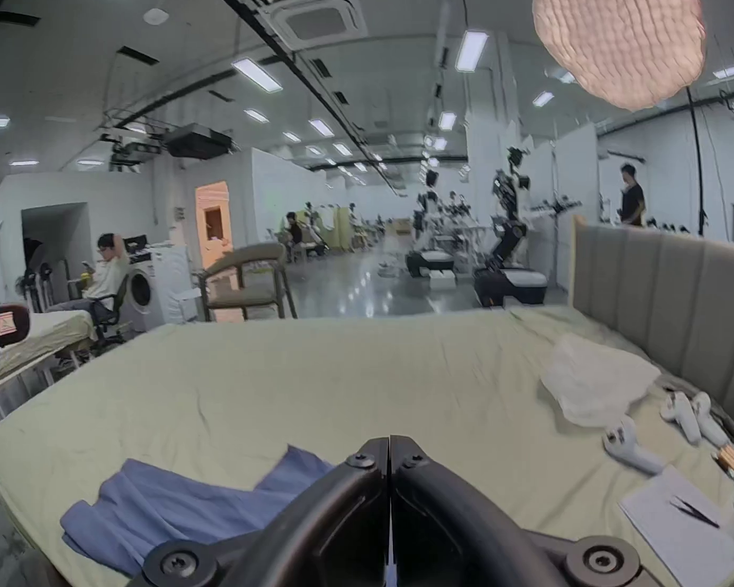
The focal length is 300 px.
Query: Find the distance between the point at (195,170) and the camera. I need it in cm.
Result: Roughly 714.2 centimeters.
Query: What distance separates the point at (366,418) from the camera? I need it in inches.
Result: Roughly 22.0 inches.
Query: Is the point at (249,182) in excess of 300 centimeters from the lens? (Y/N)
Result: Y.
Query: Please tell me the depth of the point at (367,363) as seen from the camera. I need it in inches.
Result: Roughly 31.1 inches.
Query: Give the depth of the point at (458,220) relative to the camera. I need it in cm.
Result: Roughly 405.8 centimeters.
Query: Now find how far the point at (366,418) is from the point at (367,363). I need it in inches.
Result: Roughly 9.4 inches.
